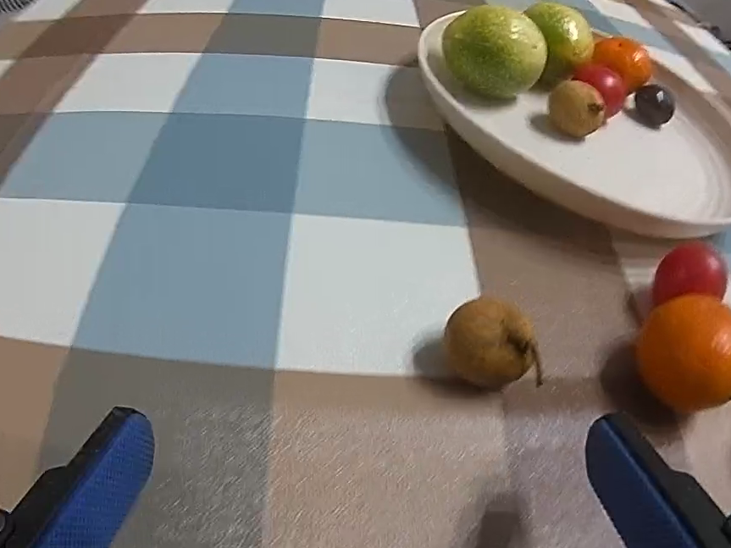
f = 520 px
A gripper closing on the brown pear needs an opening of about 2.9 cm.
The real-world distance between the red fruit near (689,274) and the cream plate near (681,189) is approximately 11.0 cm.
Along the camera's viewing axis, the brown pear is 15.6 cm out.
